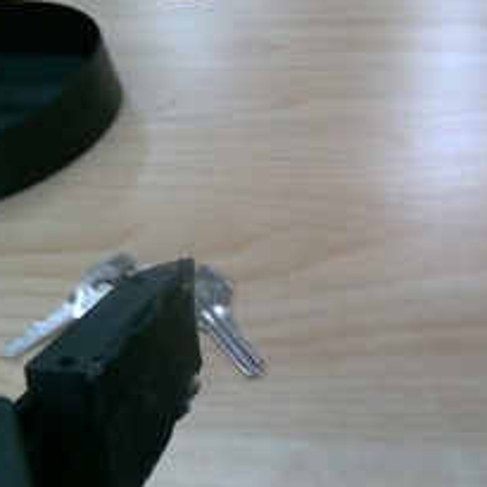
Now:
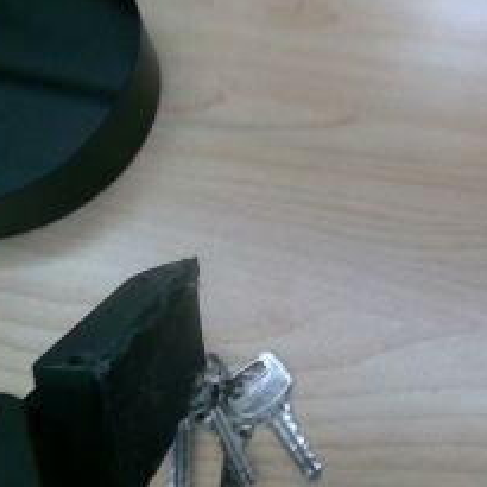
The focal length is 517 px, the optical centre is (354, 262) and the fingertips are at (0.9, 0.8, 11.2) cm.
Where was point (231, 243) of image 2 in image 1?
[177, 194]
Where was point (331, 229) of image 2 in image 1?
[274, 173]
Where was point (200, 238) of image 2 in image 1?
[148, 194]
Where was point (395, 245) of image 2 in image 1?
[338, 178]
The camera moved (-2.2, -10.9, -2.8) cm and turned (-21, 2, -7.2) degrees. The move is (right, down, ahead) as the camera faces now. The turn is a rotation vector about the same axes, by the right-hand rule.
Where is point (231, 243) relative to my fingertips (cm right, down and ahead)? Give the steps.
Match in image 1: (177, 194)
Lens distortion: small
Corrected for the turn = (177, 194) rotated by (21, -2, 7.2) degrees = (155, -49)
Disparity in y = -49 - 243 = -292 px
Pixels from centre = -49 - 262 = -311 px
Depth = (focal length * move down - pixels from centre * move ahead) / disparity = (517 * (-10.9) - (-311) * (-2.8)) / (-292) = (-5635.3 - 870.8) / (-292) = -6506.1 / (-292) = 22.3 cm
Right of the camera = (x - centre x) * depth / focal length = (231 - 354) * 22.3 / 517 = -5.3 cm
Down from the camera = (y - centre y) * depth / focal length = (243 - 262) * 22.3 / 517 = -0.8 cm
From the fingertips = (right, down, depth) - fingertips = (-5.3, -0.8, 22.3) - (0.9, 0.8, 11.2) = (-6.2, -1.6, 11.1) cm
Would the fingertips close on that exact spot? no
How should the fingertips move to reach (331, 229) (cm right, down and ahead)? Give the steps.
Match in image 1: (274, 173)
Lens distortion: small
Corrected for the turn = (274, 173) rotated by (21, -2, 7.2) degrees = (269, -60)
Disparity in y = -60 - 229 = -289 px
Pixels from centre = -60 - 262 = -322 px
Depth = (focal length * move down - pixels from centre * move ahead) / disparity = (517 * (-10.9) - (-322) * (-2.8)) / (-289) = (-5635.3 - 901.6) / (-289) = -6536.9 / (-289) = 22.6 cm
Right of the camera = (x - centre x) * depth / focal length = (331 - 354) * 22.6 / 517 = -1.0 cm
Down from the camera = (y - centre y) * depth / focal length = (229 - 262) * 22.6 / 517 = -1.4 cm
From the fingertips = (right, down, depth) - fingertips = (-1.0, -1.4, 22.6) - (0.9, 0.8, 11.2) = (-1.9, -2.2, 11.4) cm
Would the fingertips close on that exact spot? no
